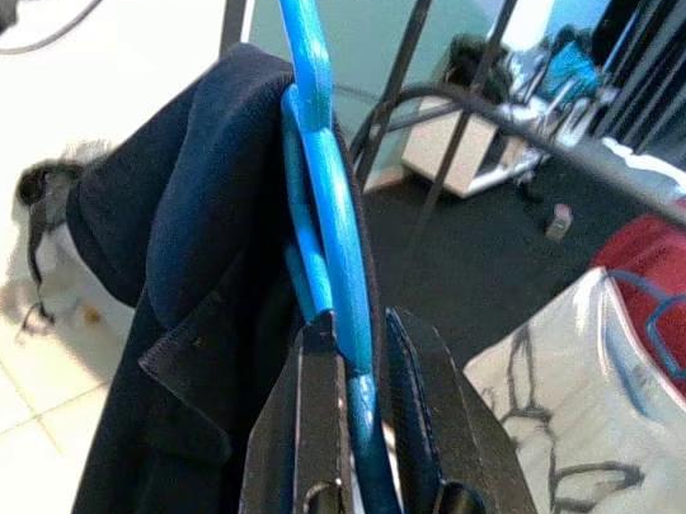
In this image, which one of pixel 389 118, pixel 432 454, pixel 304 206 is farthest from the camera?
pixel 389 118

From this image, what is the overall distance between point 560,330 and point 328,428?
0.60m

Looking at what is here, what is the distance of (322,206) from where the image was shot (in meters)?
0.09

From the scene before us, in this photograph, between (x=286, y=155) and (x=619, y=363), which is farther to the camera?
(x=619, y=363)

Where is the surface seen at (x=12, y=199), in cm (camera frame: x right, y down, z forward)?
(-73.6, -12.7, 109.9)

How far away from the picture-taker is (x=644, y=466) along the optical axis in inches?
18.04

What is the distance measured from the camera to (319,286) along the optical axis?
10.1 centimetres

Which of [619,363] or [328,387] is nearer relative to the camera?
[328,387]

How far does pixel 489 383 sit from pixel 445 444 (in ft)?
2.18

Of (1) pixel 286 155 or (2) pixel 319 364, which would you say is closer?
(2) pixel 319 364

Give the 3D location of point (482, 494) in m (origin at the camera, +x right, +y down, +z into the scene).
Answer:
(0.017, 0.030, 0.065)

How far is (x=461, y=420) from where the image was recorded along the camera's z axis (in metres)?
0.07

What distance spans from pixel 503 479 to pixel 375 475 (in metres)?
0.02

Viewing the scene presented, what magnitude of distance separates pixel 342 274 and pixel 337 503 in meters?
0.04

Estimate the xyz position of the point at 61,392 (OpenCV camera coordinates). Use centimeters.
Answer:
(-63.2, 30.5, 111.7)

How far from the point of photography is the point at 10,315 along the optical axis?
1.23 meters

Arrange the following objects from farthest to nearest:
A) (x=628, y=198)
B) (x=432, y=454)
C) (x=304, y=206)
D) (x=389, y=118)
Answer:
(x=389, y=118) > (x=628, y=198) > (x=304, y=206) > (x=432, y=454)

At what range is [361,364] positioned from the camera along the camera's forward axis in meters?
0.08

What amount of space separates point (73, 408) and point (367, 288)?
4.001 feet

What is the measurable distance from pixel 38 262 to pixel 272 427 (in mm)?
1304

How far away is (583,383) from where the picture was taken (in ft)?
1.82

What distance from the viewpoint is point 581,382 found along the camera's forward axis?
22.04 inches

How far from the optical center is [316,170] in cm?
8.6
